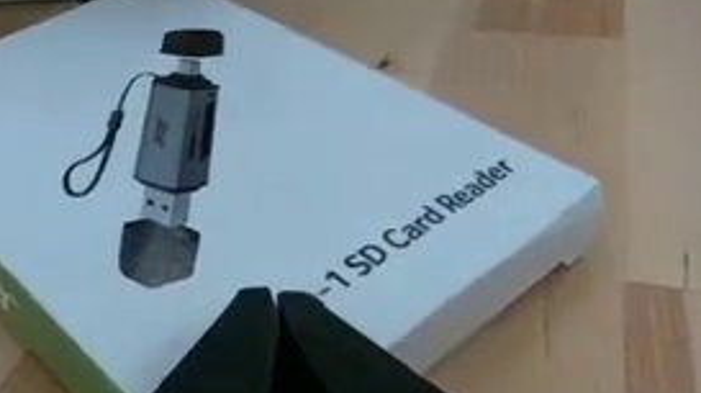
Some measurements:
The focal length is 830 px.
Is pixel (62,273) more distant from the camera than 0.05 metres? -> yes
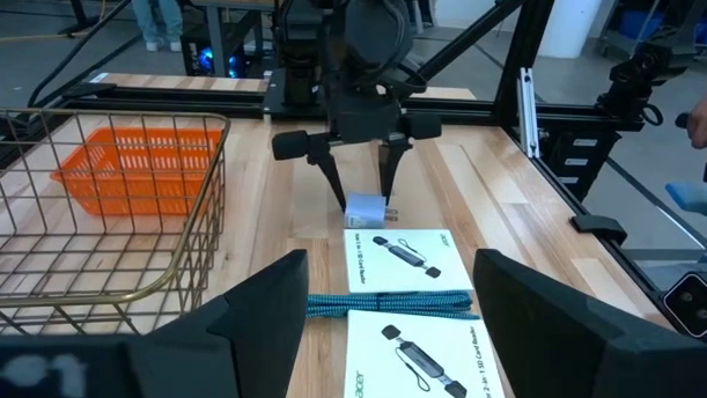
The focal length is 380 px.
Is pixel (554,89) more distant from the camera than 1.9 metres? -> yes
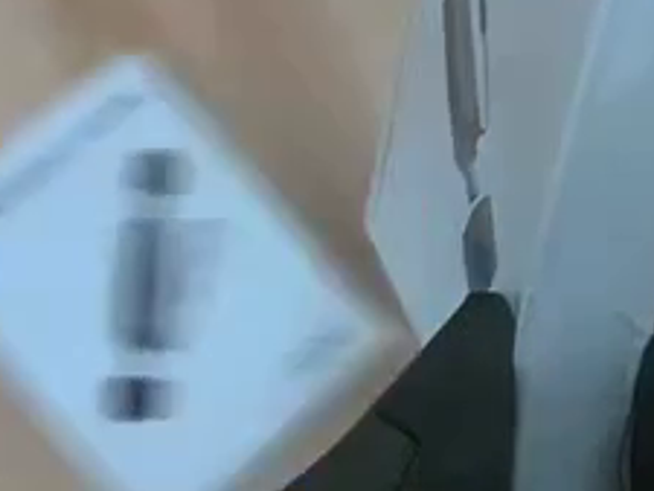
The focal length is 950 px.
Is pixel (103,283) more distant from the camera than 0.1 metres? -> yes
